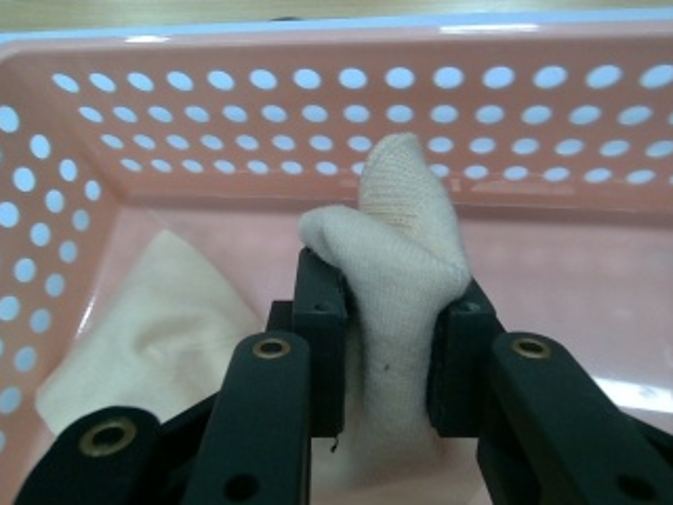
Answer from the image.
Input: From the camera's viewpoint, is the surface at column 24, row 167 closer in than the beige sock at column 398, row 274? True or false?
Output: false
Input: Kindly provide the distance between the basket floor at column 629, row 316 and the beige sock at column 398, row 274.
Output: around 13.4 cm
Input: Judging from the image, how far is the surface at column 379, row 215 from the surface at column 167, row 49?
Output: around 10.2 cm
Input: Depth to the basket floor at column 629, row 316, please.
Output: around 16.9 cm
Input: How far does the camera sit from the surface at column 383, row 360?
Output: around 8.3 cm
